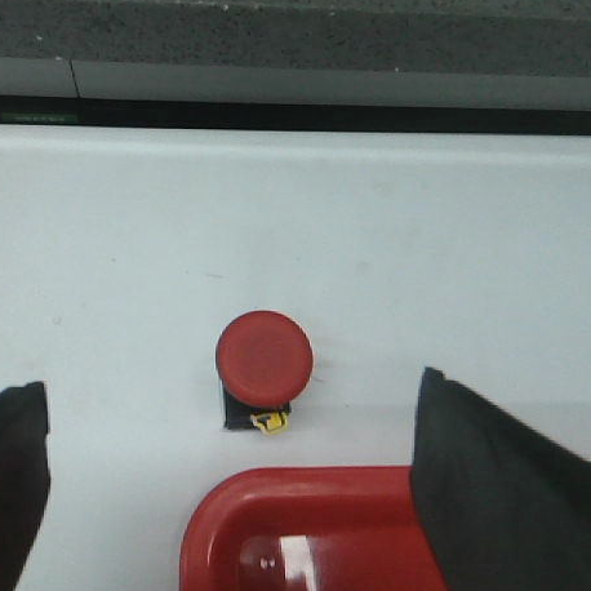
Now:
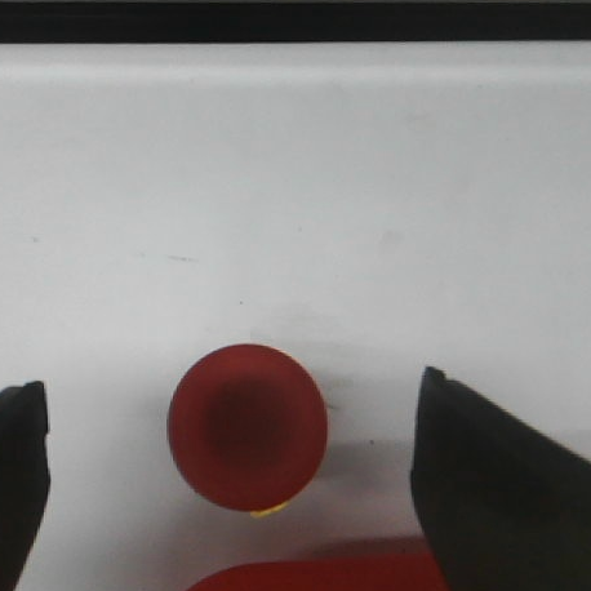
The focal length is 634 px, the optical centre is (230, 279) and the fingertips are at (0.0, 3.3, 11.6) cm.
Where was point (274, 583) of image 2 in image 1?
[275, 478]
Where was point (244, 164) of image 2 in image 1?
[260, 213]
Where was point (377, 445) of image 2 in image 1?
[351, 408]
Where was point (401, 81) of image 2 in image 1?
[370, 160]
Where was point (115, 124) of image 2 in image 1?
[171, 183]
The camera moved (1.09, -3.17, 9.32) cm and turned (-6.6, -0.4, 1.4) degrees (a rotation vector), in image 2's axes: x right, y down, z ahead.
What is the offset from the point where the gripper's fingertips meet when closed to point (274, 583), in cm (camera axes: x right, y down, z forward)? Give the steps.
In image 1: (275, 478)
Lens distortion: small
Corrected for the turn = (275, 478) rotated by (6.6, 0.4, -1.4) degrees = (282, 399)
Parallax in y = 399 - 583 = -184 px
Pixels from centre = 399 - 279 = 120 px
Depth = (focal length · move down - pixels from centre · move ahead) / parallax = (634 · (-3.17) - 120 · 9.32) / (-184) = (-2009.78 - 1118.4) / (-184) = -3128.18 / (-184) = 17.0 cm
Right of the camera = (x - centre x) · depth / focal length = (274 - 230) · 17.0 / 634 = 1.2 cm
Down from the camera = (y - centre y) · depth / focal length = (583 - 279) · 17.0 / 634 = 8.2 cm
Offset = (right, down, depth) - fingertips = (1.2, 8.2, 17.0) - (0.0, 3.3, 11.6) = (1.2, 4.9, 5.4) cm
Would closing now pinch that exact spot? no
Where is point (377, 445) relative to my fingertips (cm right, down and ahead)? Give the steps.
In image 1: (351, 408)
Lens distortion: small
Corrected for the turn = (351, 408) rotated by (6.6, 0.4, -1.4) degrees = (356, 331)
Parallax in y = 331 - 445 = -114 px
Pixels from centre = 331 - 279 = 52 px
Depth = (focal length · move down - pixels from centre · move ahead) / parallax = (634 · (-3.17) - 52 · 9.32) / (-114) = (-2009.78 - 484.64) / (-114) = -2494.42 / (-114) = 21.9 cm
Right of the camera = (x - centre x) · depth / focal length = (377 - 230) · 21.9 / 634 = 5.1 cm
Down from the camera = (y - centre y) · depth / focal length = (445 - 279) · 21.9 / 634 = 5.7 cm
Offset = (right, down, depth) - fingertips = (5.1, 5.7, 21.9) - (0.0, 3.3, 11.6) = (5.1, 2.4, 10.3) cm
Would closing now pinch that exact spot? no
